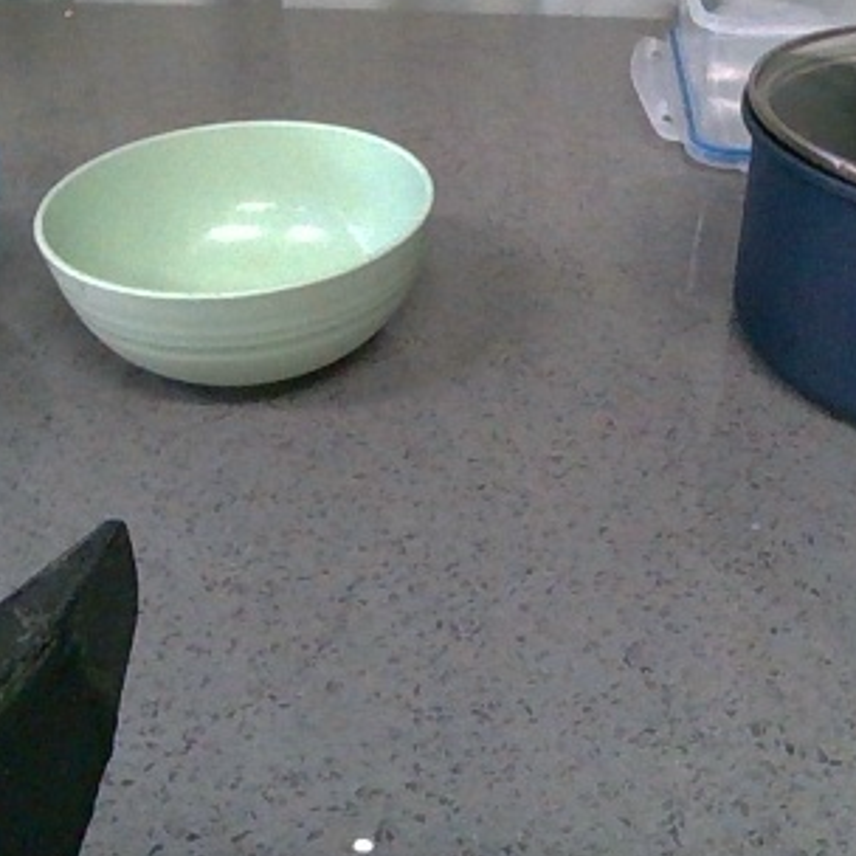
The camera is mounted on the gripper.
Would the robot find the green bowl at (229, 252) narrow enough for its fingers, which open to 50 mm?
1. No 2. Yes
1
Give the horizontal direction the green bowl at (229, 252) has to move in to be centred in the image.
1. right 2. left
1
